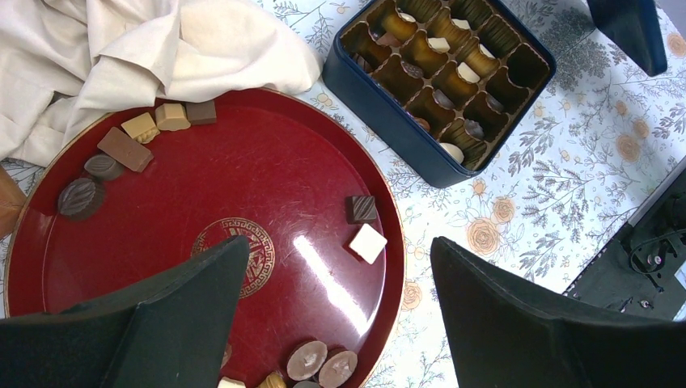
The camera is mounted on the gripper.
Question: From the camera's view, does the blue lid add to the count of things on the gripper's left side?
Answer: no

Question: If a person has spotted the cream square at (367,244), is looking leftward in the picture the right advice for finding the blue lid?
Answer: no

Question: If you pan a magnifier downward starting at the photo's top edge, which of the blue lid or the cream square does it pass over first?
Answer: the blue lid

